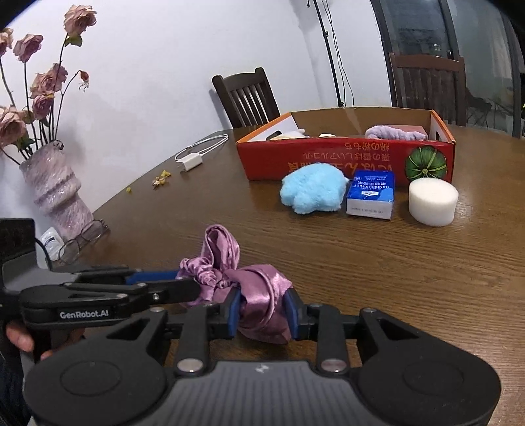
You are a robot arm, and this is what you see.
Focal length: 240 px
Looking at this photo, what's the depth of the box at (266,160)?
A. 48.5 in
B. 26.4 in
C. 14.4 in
C
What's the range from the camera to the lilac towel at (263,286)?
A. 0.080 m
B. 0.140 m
B
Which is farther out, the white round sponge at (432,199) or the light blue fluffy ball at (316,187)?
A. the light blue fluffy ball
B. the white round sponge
A
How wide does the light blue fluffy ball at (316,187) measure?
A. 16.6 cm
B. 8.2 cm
B
